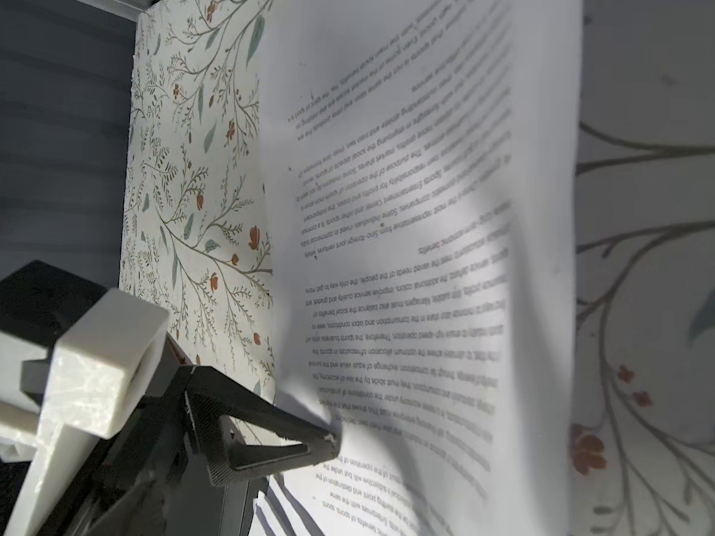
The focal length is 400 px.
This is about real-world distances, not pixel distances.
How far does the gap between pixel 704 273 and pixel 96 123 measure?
26.36 inches

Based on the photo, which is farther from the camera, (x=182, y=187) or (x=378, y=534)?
(x=182, y=187)

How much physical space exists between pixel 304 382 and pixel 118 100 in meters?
0.545

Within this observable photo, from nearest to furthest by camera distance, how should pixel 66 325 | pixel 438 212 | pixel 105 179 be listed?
pixel 66 325
pixel 438 212
pixel 105 179

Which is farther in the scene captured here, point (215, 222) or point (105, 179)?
point (105, 179)

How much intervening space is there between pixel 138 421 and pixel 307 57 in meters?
0.198

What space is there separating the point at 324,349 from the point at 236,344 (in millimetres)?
108

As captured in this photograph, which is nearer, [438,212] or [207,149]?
[438,212]

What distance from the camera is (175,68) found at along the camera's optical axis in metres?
0.396

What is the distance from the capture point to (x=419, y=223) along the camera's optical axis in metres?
0.169

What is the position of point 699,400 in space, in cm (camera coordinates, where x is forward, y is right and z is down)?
(10.5, 8.4, 3.1)

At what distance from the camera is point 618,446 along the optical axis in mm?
117

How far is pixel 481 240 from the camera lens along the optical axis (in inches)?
5.80

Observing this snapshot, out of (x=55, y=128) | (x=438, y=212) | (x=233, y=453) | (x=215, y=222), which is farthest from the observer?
(x=55, y=128)

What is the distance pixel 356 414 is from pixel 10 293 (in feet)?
0.476

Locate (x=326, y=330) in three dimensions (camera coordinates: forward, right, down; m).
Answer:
(0.213, -0.018, 0.032)

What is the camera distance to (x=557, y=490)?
126 millimetres

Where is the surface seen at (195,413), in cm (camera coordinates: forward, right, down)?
(19.5, -8.3, 6.9)

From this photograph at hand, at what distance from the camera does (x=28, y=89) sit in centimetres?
49.2

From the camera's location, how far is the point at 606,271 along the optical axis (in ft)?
0.393

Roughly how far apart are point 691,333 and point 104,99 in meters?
0.673

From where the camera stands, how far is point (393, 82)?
0.180 metres

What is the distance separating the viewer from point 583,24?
0.412ft
